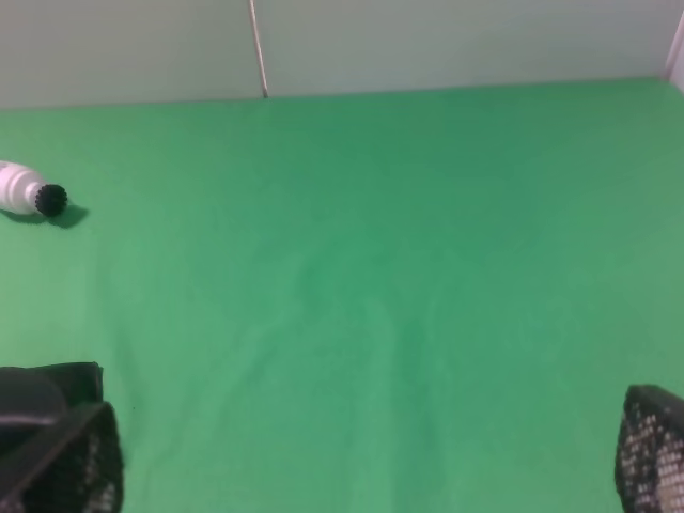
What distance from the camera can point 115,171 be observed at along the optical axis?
591mm

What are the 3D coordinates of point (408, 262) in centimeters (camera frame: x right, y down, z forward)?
(5.4, 0.1, 49.9)

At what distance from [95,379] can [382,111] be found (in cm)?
37.6

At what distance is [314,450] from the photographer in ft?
1.28

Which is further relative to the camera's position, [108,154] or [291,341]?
[108,154]

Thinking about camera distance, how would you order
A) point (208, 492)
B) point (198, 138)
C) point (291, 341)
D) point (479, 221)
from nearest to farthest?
1. point (208, 492)
2. point (291, 341)
3. point (479, 221)
4. point (198, 138)

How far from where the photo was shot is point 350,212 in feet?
1.78

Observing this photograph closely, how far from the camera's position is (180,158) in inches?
23.67

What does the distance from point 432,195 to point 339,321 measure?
0.523 feet

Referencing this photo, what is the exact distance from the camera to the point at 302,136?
0.62m

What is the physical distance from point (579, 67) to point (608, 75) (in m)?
0.03

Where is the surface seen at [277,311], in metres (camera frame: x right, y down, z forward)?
(-0.045, 0.037, 0.470)

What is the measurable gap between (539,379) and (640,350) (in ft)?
0.24

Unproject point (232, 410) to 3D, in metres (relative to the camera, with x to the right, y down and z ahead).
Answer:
(-0.068, 0.096, 0.414)

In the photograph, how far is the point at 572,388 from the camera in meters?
0.41

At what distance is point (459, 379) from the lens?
16.63 inches

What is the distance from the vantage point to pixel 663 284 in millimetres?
472

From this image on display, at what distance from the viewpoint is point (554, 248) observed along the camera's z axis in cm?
50.4

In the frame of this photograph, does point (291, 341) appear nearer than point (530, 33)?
Yes

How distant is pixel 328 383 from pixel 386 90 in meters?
0.36

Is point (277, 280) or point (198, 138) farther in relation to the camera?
point (198, 138)

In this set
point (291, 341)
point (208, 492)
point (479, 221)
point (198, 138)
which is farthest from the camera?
point (198, 138)

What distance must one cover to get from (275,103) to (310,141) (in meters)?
0.08
